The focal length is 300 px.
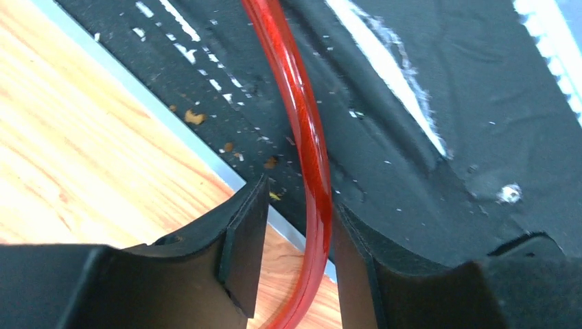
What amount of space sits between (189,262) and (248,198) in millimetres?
65

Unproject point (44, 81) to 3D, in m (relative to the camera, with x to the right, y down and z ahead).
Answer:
(-0.117, -0.040, 0.136)

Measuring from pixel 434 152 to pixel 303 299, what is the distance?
0.364 feet

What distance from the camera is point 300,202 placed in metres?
0.160

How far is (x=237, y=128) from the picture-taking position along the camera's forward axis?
14.5cm

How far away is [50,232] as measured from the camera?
169 millimetres

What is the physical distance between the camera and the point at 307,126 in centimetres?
13.1

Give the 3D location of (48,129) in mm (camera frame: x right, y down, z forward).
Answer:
(-123, -19, 145)

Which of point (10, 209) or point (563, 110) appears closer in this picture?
point (563, 110)

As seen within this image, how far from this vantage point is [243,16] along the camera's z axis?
12.4 cm

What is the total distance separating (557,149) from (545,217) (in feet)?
0.123

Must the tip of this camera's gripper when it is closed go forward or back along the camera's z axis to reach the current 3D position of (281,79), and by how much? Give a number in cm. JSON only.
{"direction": "back", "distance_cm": 2.3}

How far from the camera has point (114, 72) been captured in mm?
135

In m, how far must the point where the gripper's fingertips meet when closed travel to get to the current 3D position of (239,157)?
0.037

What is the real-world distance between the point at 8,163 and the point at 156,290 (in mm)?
167

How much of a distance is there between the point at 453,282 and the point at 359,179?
11.7 cm

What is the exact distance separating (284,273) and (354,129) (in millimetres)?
96

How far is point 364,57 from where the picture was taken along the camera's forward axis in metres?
0.128

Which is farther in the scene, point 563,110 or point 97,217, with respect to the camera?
point 97,217

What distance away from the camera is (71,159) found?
5.96 inches

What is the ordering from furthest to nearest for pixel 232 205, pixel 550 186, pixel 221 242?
1. pixel 550 186
2. pixel 232 205
3. pixel 221 242

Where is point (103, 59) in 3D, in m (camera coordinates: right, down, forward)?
(-0.088, -0.049, 0.133)

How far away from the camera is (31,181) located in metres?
0.157

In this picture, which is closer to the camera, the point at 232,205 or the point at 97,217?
the point at 232,205

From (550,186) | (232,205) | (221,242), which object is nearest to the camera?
(221,242)

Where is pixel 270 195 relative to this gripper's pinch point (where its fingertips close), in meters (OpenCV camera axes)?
(-0.013, -0.004, 0.010)

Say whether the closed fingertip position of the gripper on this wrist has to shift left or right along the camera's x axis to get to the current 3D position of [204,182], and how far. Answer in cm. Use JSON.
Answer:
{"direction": "left", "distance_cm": 4.8}
